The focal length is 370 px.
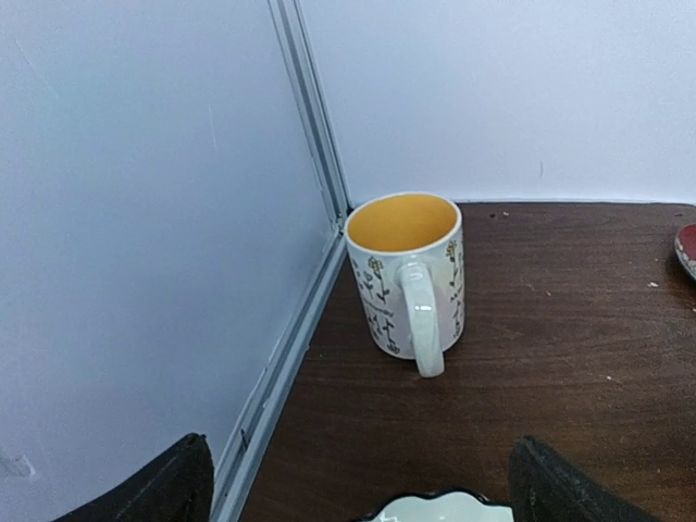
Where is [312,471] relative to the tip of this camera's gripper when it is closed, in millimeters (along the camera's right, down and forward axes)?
(-35, 97, 154)

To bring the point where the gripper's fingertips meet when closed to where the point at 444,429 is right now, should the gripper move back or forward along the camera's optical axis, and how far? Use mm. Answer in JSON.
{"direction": "forward", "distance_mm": 161}

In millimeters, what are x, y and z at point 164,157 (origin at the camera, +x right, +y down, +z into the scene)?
(-154, -91, 255)

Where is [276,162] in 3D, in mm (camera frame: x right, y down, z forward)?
(-97, -131, 420)

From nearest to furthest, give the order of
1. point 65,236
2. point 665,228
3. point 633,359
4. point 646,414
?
point 65,236 < point 646,414 < point 633,359 < point 665,228

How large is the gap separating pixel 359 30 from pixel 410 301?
1.273 feet

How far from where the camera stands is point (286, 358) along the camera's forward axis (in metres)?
0.356

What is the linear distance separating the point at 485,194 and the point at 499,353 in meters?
0.298

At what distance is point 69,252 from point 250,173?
8.79 inches

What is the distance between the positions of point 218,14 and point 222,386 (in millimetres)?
371

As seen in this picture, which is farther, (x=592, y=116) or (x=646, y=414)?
(x=592, y=116)

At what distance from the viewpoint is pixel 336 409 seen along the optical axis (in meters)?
0.288

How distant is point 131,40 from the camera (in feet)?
0.666

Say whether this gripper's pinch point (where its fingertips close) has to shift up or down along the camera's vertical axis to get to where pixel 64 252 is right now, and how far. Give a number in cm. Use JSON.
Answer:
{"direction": "up", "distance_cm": 6.5}

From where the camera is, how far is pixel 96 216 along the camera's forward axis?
19.7 cm

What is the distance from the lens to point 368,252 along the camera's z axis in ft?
0.808

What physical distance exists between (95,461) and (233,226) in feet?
0.796

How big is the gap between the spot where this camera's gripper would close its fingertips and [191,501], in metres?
0.048

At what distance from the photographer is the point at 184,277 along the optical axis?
0.278 meters

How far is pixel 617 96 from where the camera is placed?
0.366 meters

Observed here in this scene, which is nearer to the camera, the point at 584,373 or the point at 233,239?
the point at 584,373

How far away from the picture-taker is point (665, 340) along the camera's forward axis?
25.2cm

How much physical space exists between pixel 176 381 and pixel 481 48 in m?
0.495

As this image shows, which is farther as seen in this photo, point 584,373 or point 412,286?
point 584,373

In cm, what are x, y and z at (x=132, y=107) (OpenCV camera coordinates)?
(-16.7, -12.2, 21.7)

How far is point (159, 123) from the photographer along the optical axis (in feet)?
0.805

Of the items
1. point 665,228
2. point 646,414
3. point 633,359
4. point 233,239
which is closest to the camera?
point 646,414
